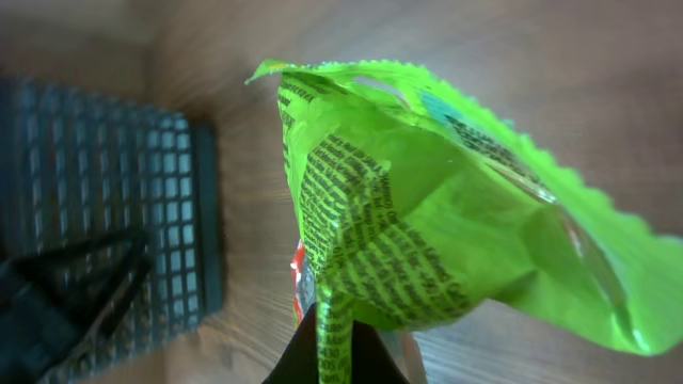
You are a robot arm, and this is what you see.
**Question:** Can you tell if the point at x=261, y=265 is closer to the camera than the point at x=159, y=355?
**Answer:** Yes

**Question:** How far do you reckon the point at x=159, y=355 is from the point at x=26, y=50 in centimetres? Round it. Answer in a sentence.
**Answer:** The Euclidean distance from the point at x=159, y=355 to the point at x=26, y=50 measures 69 centimeters.

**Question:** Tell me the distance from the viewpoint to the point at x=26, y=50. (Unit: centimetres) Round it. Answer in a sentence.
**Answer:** From the lens, the point at x=26, y=50 is about 66 centimeters away.

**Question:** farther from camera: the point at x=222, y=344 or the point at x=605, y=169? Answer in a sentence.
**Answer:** Between the point at x=605, y=169 and the point at x=222, y=344, the one that lies farther from the camera is the point at x=222, y=344.

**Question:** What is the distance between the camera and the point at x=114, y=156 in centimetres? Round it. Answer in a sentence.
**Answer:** As far as I can tell, the point at x=114, y=156 is 45 centimeters from the camera.

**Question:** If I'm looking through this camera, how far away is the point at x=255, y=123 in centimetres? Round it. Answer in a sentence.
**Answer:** The z-distance from the camera to the point at x=255, y=123 is 47 centimeters.

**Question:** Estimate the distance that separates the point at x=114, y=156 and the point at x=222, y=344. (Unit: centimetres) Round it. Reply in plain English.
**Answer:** Straight-line distance, the point at x=114, y=156 to the point at x=222, y=344: 34 centimeters.

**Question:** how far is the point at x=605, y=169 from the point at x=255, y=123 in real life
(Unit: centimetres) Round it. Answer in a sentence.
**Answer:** From the point at x=255, y=123 to the point at x=605, y=169 it is 39 centimeters.

